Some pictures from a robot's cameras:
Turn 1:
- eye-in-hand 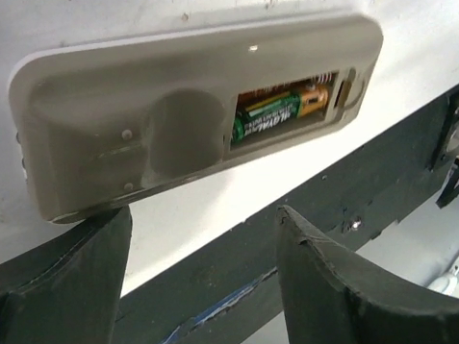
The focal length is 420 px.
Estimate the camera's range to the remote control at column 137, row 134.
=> about 0.115 meters
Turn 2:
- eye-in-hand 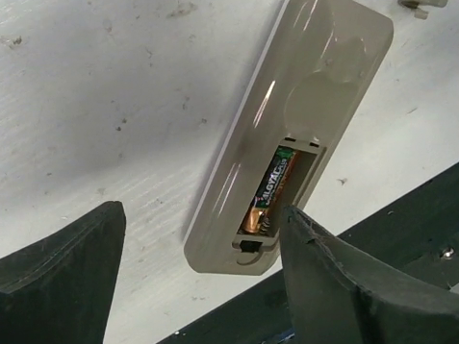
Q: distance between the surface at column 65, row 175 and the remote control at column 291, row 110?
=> about 0.092 meters
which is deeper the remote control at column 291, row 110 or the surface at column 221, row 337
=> the surface at column 221, row 337
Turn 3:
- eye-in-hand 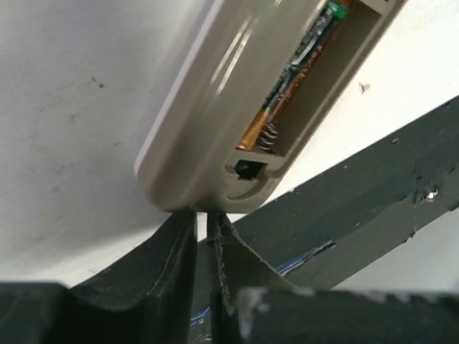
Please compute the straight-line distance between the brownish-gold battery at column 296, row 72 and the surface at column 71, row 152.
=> about 0.062 meters
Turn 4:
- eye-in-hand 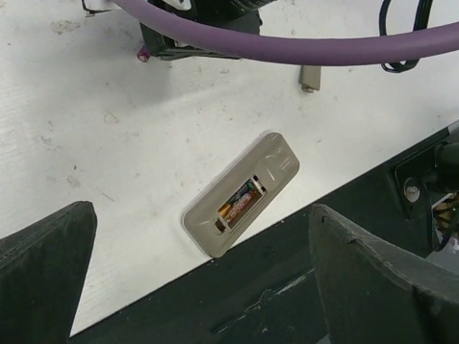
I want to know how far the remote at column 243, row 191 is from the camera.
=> about 0.375 meters
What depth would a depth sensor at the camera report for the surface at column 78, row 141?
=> about 0.322 meters
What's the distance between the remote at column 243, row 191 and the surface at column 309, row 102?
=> about 0.141 meters
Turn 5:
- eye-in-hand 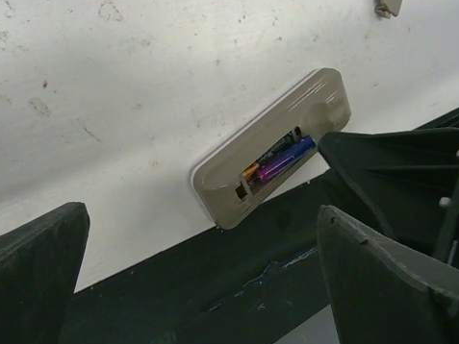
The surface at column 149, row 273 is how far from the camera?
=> about 0.265 meters
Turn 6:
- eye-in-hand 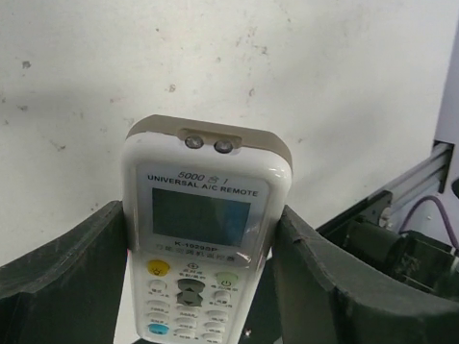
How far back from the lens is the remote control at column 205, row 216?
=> about 0.127 meters
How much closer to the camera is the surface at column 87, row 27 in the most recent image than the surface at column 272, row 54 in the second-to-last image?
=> 0.053 meters
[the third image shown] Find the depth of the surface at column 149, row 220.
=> about 0.144 meters
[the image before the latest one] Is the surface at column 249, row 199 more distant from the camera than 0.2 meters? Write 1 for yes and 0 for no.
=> 1
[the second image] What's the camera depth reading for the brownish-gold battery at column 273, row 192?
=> about 0.182 meters
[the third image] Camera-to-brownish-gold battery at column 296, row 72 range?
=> about 0.103 meters
